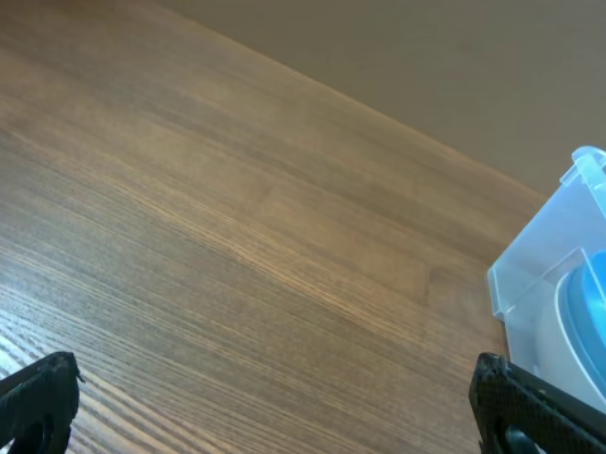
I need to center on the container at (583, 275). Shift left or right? right
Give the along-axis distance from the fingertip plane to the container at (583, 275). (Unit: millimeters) ~162 mm
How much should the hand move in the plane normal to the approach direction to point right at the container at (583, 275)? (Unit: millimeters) right: 207 mm, then down: 77 mm
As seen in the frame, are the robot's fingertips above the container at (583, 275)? no
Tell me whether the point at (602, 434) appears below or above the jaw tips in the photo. below
